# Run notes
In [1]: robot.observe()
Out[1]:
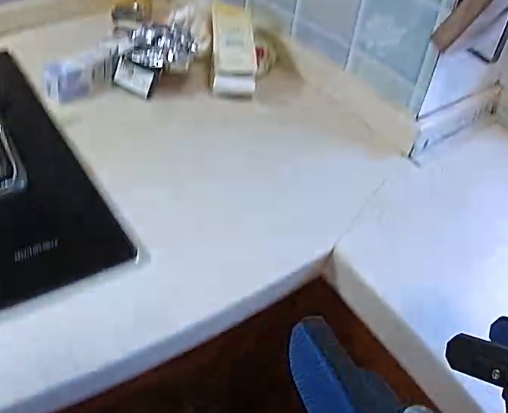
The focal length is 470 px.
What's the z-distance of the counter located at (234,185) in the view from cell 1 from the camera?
Approx. 48.3 cm.

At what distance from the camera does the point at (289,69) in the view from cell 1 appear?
Approx. 67.5 cm.

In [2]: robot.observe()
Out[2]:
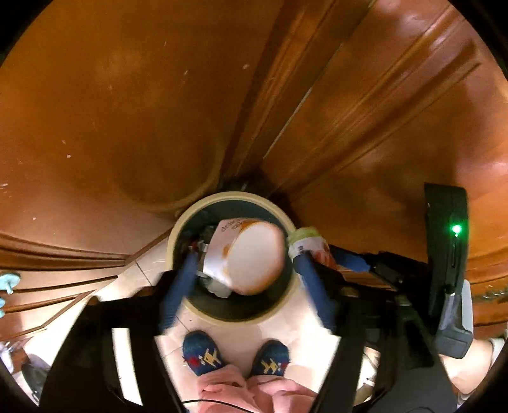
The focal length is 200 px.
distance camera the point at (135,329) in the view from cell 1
Approx. 35.3 cm.

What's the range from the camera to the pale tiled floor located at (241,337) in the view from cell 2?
Approx. 46.0 cm.

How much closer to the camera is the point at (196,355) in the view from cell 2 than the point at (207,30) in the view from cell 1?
23.5 cm.

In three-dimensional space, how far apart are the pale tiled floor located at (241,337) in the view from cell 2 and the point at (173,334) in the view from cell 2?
Approx. 19.2 cm.

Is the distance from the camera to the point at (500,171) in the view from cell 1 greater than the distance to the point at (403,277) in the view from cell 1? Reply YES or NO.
YES.

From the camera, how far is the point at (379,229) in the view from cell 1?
Approx. 48.3 cm.

